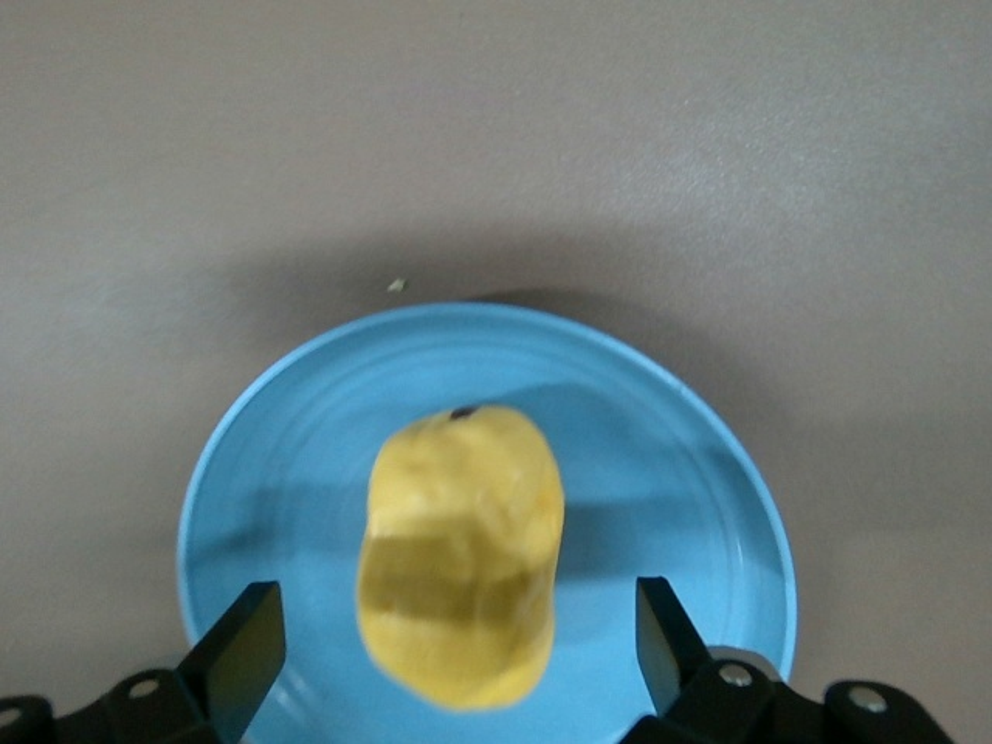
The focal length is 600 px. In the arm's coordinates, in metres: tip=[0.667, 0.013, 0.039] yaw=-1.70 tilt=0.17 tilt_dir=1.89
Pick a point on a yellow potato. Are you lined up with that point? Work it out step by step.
Yellow potato: at (467, 499)
Spot straight below the gripper: (460, 592)
Offset right in the picture ≈ 0.002 m
Offset up in the picture ≈ 0.025 m
Picture right, in the arm's axes = (cos(yaw), sin(yaw)) = (cos(-1.70), sin(-1.70)) = (-0.129, -0.992)
Picture up, in the arm's axes = (-sin(yaw), cos(yaw)) = (0.992, -0.129)
Move = offset right * picture right + offset up * picture up = 0.002 * (-0.129, -0.992) + 0.025 * (0.992, -0.129) = (0.025, -0.005) m
Goal = tip + move = (0.667, 0.013) + (0.025, -0.005) = (0.692, 0.008) m
Distance to move = sqrt(0.025^2 + (-0.005)^2) = 0.025 m
Lined up (within 0.02 m)? 0.025 >= 0.02, so no
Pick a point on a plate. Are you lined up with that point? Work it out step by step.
Plate: at (667, 495)
Spot straight below the gripper: (460, 592)
Offset right in the picture ≈ 0.060 m
Offset up in the picture ≈ 0.013 m
Picture right, in the arm's axes = (cos(yaw), sin(yaw)) = (cos(-1.70), sin(-1.70)) = (-0.129, -0.992)
Picture up, in the arm's axes = (-sin(yaw), cos(yaw)) = (0.992, -0.129)
Move = offset right * picture right + offset up * picture up = 0.060 * (-0.129, -0.992) + 0.013 * (0.992, -0.129) = (0.005, -0.061) m
Goal = tip + move = (0.667, 0.013) + (0.005, -0.061) = (0.672, -0.048) m
Distance to move = sqrt(0.005^2 + (-0.061)^2) = 0.061 m
Lined up (within 0.02 m)? 0.061 >= 0.02, so no
